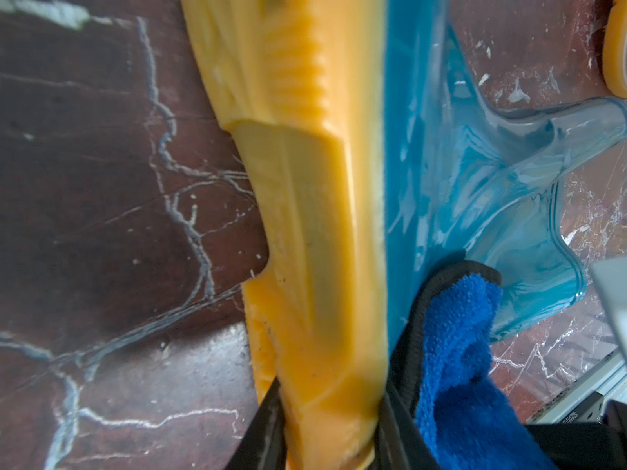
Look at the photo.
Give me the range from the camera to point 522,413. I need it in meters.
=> 0.274m
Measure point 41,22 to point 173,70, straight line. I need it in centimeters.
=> 3.2cm
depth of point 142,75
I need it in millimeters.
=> 90mm
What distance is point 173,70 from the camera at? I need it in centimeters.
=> 9.3cm
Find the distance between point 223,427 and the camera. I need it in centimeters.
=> 12.7cm
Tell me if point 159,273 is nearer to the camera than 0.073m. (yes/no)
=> no
